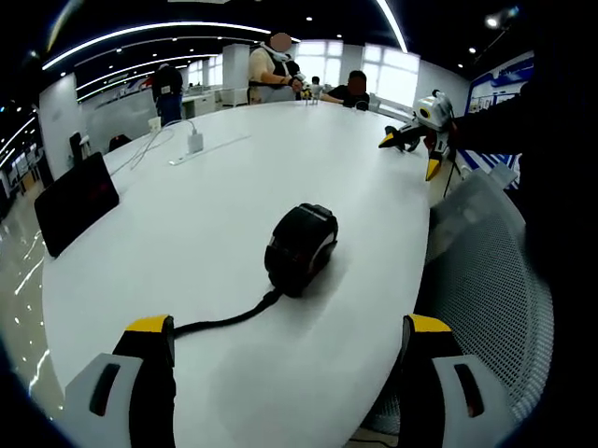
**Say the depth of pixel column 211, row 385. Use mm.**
about 128 millimeters

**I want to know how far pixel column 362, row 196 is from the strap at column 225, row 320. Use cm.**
about 32.8 centimeters

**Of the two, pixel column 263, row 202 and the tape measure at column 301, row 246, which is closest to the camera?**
the tape measure at column 301, row 246

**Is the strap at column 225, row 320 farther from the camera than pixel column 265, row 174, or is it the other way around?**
pixel column 265, row 174

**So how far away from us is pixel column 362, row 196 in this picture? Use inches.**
about 14.9 inches

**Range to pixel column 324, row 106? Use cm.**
about 133.9 centimeters

